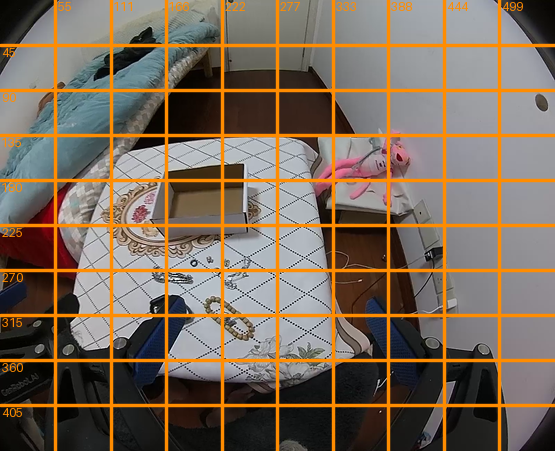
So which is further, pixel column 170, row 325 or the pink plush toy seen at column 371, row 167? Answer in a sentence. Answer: Measured from the camera, the farther of pixel column 170, row 325 and the pink plush toy seen at column 371, row 167 is the pink plush toy seen at column 371, row 167.
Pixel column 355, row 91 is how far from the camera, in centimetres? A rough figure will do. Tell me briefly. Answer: Pixel column 355, row 91 is at a depth of 102 centimeters.
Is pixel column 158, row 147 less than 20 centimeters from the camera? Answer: nope
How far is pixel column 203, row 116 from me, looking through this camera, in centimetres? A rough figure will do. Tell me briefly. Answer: The depth of pixel column 203, row 116 is 130 centimeters.
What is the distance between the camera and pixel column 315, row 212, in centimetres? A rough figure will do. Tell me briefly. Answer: Pixel column 315, row 212 sits 44 centimeters from the camera.
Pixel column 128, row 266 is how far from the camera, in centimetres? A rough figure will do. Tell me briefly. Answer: The depth of pixel column 128, row 266 is 36 centimeters.
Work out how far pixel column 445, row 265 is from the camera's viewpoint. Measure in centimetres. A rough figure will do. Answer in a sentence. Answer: Relative to the camera, pixel column 445, row 265 sits at a depth of 54 centimeters.
